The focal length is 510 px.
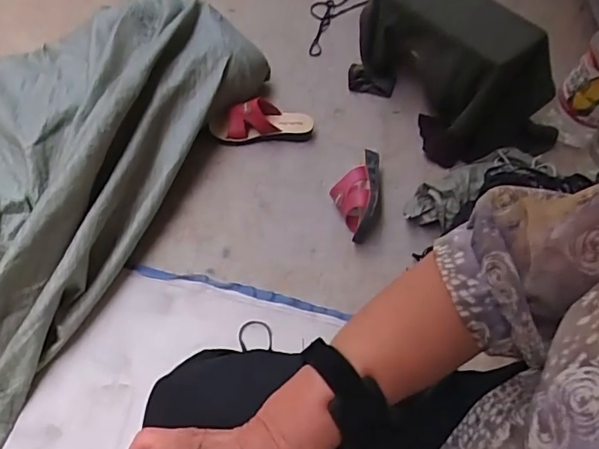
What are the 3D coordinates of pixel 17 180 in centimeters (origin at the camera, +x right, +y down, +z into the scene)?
(-50.0, -7.8, 90.2)

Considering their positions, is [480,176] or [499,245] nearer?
[499,245]

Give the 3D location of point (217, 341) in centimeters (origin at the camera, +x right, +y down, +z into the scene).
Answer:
(-14.4, 20.5, 89.2)

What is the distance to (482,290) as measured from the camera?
326 mm

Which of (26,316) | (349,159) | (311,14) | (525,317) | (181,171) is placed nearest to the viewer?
(525,317)

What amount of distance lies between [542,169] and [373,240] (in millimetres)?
390

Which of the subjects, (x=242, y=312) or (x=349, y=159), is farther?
(x=349, y=159)

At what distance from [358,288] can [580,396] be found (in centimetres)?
77.6

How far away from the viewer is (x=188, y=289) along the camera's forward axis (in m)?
0.943

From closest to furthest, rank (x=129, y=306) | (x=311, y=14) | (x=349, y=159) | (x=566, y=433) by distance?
(x=566, y=433) < (x=129, y=306) < (x=349, y=159) < (x=311, y=14)

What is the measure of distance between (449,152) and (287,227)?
0.452 m

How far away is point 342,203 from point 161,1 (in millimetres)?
623

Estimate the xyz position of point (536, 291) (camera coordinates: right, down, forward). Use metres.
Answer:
(0.143, 0.040, 0.309)

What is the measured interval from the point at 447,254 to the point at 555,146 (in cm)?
111.0

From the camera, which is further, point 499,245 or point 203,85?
point 203,85

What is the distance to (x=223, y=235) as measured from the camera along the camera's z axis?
1.037 m

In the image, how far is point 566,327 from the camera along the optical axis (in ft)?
0.829

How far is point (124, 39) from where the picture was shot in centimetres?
113.6

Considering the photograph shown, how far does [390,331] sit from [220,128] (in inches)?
34.85

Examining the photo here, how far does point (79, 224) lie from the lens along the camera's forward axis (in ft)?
2.780

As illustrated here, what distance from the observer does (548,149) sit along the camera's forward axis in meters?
1.286

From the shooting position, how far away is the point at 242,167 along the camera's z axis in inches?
44.78

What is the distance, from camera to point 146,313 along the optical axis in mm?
902
